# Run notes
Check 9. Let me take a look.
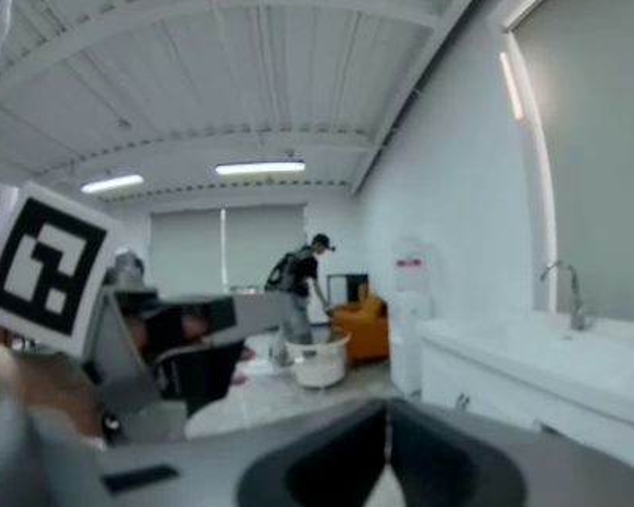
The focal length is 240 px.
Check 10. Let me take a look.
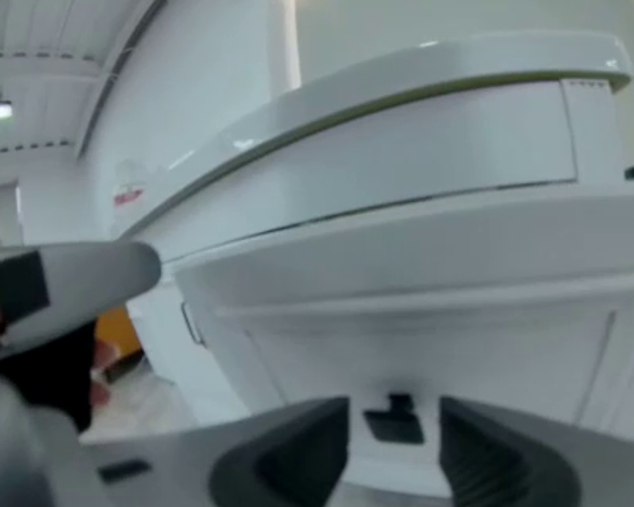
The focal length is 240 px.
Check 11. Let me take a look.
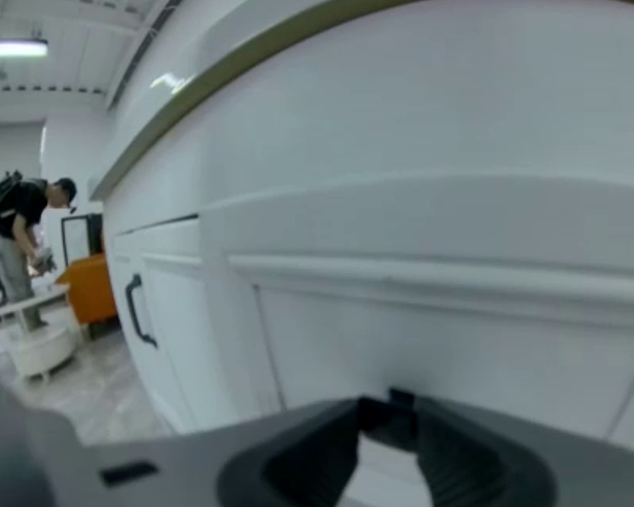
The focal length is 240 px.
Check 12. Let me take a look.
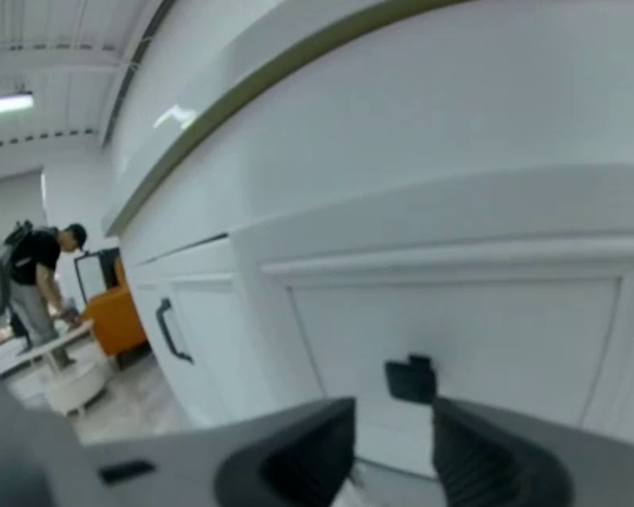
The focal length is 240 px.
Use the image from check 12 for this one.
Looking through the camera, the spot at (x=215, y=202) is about two hundred sixteen millimetres away.
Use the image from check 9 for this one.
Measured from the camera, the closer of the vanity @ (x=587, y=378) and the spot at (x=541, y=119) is the vanity @ (x=587, y=378).
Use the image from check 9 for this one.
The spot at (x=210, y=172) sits four thousand one hundred four millimetres from the camera.
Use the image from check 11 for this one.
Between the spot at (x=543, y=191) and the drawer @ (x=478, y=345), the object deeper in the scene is the drawer @ (x=478, y=345).
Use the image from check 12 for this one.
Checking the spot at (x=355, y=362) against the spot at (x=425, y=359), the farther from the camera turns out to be the spot at (x=355, y=362).
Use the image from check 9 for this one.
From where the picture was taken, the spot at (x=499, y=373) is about four hundred forty-six millimetres away.
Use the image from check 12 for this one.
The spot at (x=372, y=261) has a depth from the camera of one hundred twenty millimetres.
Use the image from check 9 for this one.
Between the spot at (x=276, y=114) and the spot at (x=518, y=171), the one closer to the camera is the spot at (x=518, y=171).
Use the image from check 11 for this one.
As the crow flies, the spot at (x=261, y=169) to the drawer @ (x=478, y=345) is one hundred forty millimetres.
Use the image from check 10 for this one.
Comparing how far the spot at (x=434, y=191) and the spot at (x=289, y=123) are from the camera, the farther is the spot at (x=289, y=123).
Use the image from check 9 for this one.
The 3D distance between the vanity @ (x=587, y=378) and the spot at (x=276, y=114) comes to three thousand one hundred eighty-eight millimetres.
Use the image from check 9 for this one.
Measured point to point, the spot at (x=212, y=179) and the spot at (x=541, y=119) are four thousand six hundred ninety-five millimetres apart.
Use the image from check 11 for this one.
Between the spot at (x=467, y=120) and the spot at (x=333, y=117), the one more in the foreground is the spot at (x=467, y=120).
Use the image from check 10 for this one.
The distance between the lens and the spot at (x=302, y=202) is two hundred sixty-six millimetres.
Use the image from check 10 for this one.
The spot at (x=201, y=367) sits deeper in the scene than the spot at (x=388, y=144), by three hundred sixteen millimetres.
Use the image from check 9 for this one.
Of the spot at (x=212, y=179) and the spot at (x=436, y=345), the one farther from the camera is the spot at (x=212, y=179).
